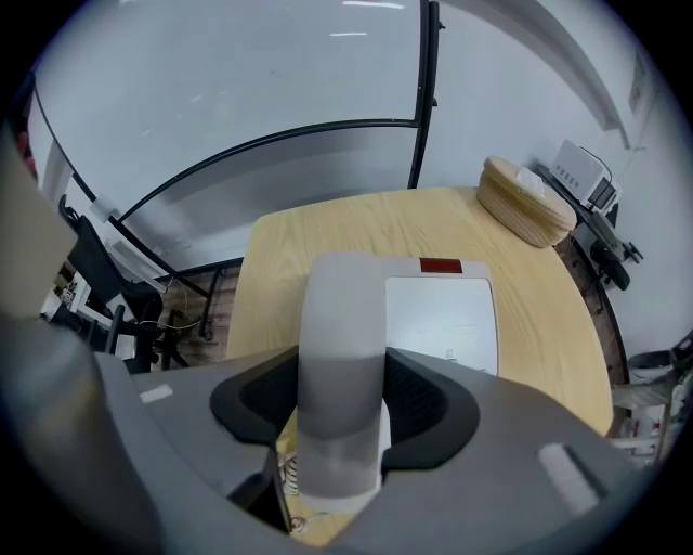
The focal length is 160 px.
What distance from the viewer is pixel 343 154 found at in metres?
0.57

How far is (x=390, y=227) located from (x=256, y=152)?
24.78 inches

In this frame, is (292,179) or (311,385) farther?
(292,179)

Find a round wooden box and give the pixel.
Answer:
[525, 201]

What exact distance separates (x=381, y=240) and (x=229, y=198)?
0.79 meters

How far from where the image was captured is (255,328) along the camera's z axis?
0.19 meters

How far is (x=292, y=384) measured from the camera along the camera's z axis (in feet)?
0.26

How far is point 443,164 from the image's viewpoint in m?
0.63

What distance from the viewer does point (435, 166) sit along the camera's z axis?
0.64 metres

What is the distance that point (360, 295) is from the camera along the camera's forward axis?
0.10 m

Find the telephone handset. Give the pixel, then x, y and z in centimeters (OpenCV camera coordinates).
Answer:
[340,325], at (-0.4, 2.9, 8.8)

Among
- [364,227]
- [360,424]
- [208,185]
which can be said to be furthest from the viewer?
[208,185]

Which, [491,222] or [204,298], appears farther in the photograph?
[204,298]

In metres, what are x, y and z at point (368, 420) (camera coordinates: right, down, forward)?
(0.012, 0.082, 0.073)

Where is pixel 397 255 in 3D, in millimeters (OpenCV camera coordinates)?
(71, -25, 222)

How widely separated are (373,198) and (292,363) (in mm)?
295

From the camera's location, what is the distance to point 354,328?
0.09m

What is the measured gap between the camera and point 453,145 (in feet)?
1.80

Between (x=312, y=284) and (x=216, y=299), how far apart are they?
1302 millimetres
